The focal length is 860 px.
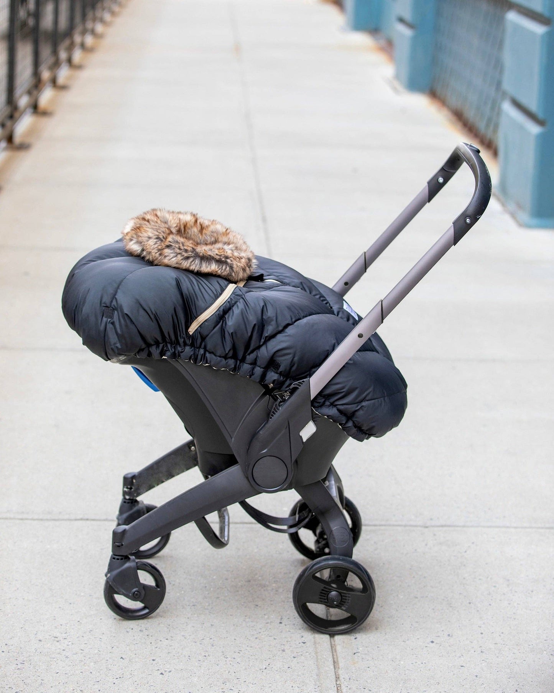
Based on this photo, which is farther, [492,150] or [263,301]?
[492,150]

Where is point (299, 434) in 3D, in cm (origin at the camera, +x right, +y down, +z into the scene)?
(6, 24, 229)

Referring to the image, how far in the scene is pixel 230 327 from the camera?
213 centimetres

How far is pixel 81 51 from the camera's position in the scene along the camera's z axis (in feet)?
39.7

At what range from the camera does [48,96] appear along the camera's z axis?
9.59 metres

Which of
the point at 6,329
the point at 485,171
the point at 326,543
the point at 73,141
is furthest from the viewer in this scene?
the point at 73,141

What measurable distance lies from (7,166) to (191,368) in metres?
5.49

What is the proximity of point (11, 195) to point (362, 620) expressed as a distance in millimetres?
4900

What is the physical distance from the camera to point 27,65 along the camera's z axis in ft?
28.7

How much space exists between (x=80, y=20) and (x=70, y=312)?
11153mm

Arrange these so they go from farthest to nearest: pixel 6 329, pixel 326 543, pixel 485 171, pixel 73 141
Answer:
pixel 73 141, pixel 6 329, pixel 326 543, pixel 485 171

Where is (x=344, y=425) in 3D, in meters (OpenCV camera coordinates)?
(0.18, 0.21, 2.28)

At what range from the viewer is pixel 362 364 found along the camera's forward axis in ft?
7.58

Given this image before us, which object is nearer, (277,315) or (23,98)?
(277,315)

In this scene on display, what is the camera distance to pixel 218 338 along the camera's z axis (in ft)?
7.00

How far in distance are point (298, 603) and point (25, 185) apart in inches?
198

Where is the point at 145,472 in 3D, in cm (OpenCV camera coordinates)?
(-41, 39, 266)

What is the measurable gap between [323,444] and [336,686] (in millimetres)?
647

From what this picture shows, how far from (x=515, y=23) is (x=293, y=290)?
207 inches

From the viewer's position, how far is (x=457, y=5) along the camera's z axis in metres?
9.89

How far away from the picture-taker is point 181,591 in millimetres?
2656

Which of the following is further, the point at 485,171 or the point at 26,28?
the point at 26,28

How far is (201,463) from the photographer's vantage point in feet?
8.21
